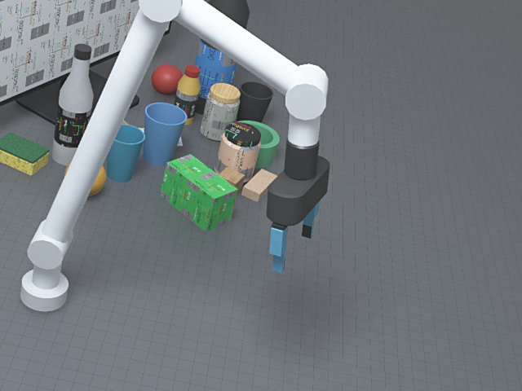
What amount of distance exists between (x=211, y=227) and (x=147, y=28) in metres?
0.591

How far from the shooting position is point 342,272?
1.749 metres

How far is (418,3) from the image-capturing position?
114.63 inches

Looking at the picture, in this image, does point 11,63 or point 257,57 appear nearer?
point 257,57

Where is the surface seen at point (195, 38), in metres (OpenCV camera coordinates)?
(-0.159, -0.379, 2.382)

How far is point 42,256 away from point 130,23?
749 millimetres

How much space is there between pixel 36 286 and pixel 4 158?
1.230ft

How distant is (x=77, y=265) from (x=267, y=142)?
1.842 ft

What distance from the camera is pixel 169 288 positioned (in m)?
1.607

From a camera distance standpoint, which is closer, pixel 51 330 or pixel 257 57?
pixel 257 57

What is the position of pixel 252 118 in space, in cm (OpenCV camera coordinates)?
(-1.8, -16.1, 205.9)

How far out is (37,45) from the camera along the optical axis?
71.04 inches

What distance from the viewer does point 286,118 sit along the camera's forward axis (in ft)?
7.091

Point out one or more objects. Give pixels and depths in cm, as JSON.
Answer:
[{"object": "bottle", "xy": [188, 92], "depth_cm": 199.8}]

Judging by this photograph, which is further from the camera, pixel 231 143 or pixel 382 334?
pixel 231 143

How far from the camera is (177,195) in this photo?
1.779 metres

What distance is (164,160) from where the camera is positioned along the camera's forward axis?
1888 millimetres

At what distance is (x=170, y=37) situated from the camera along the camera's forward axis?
235.6cm
